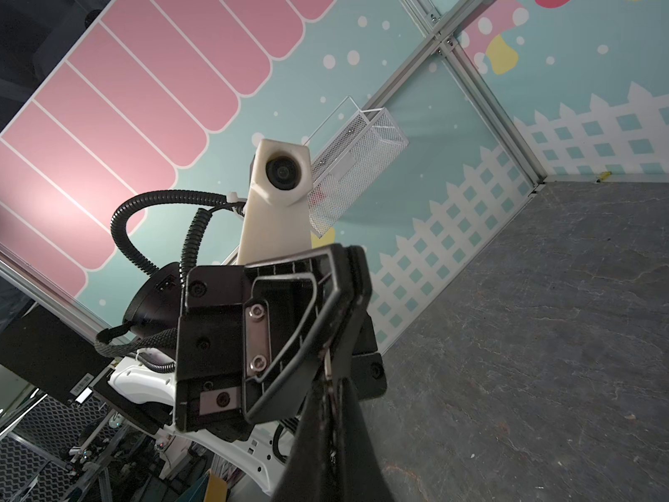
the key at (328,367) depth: 10 cm.
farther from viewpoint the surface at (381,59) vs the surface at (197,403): The surface at (381,59).
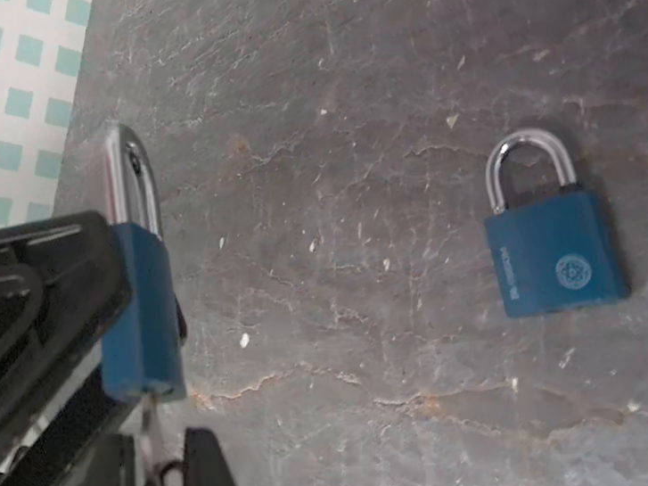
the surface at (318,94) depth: 34 cm.
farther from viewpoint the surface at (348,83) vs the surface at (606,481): The surface at (348,83).
